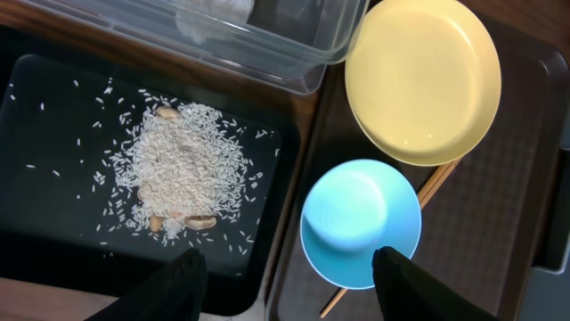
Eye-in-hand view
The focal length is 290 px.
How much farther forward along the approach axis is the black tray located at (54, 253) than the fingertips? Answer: 12.6 cm.
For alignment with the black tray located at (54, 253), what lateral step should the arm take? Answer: Left: 21.2 cm.
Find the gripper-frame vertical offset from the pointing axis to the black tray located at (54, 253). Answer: Down: 11.9 cm.
